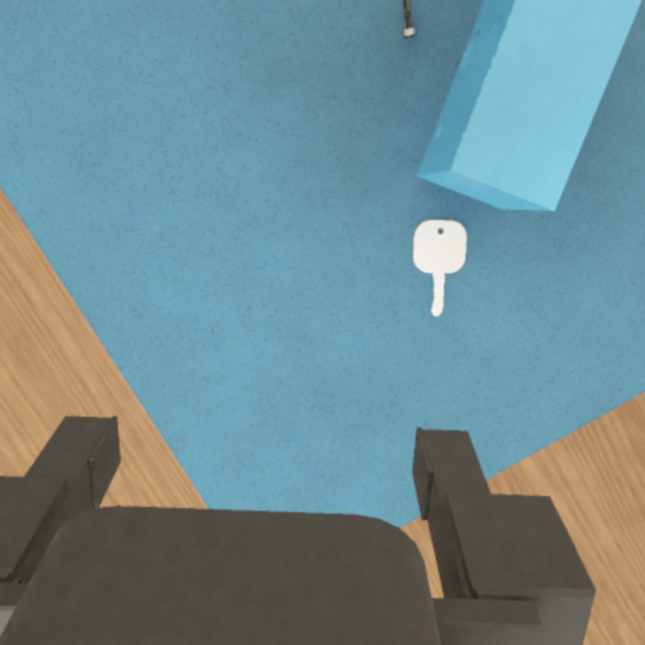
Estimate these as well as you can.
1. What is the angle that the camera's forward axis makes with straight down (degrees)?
About 11 degrees.
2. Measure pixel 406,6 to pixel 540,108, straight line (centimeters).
About 10cm.
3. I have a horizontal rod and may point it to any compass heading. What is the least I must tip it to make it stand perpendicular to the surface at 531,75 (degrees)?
About 90 degrees.
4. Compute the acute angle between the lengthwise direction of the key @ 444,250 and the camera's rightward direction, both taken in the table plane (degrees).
About 89 degrees.
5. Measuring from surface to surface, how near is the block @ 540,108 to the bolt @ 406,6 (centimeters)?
About 3cm.
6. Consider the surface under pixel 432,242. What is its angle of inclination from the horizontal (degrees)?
About 1 degree.
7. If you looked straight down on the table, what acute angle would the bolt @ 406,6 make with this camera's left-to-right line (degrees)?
About 83 degrees.
